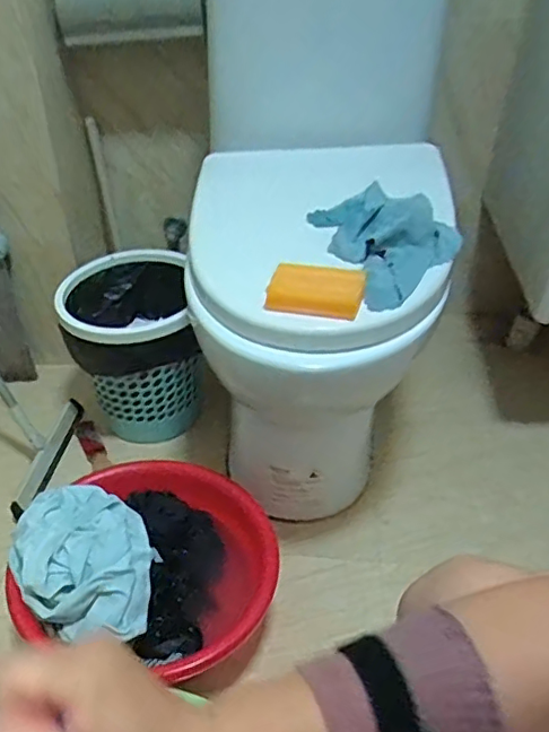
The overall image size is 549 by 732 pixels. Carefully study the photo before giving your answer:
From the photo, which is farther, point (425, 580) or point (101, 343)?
point (101, 343)

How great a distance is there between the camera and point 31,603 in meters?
0.723

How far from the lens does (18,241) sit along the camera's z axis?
1152mm

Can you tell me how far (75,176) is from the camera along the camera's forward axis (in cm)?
120.1

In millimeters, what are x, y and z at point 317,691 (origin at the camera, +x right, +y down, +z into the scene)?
(22, 161, 298)

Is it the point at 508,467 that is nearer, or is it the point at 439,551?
the point at 439,551

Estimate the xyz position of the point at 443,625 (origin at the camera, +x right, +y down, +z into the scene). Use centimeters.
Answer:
(8.6, 13.4, 32.5)

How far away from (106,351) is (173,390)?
0.133 meters

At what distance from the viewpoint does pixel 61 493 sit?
0.831m

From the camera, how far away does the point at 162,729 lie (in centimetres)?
26.6

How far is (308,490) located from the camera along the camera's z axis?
99.3cm

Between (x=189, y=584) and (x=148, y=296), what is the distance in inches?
22.22

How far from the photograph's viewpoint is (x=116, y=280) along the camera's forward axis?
45.86 inches

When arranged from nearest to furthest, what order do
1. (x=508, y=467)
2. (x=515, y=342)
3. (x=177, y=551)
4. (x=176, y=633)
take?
(x=176, y=633) < (x=177, y=551) < (x=508, y=467) < (x=515, y=342)

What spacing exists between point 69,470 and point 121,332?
0.285 m

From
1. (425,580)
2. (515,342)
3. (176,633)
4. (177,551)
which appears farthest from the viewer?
(515,342)

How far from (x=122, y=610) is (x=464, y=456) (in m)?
0.677

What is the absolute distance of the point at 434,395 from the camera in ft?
4.101

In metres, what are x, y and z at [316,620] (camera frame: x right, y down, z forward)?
(0.063, 0.376, 0.905)

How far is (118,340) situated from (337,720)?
2.592 feet

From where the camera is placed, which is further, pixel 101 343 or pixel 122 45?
pixel 122 45

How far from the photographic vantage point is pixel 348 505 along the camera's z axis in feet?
3.427

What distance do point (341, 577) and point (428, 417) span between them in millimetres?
375
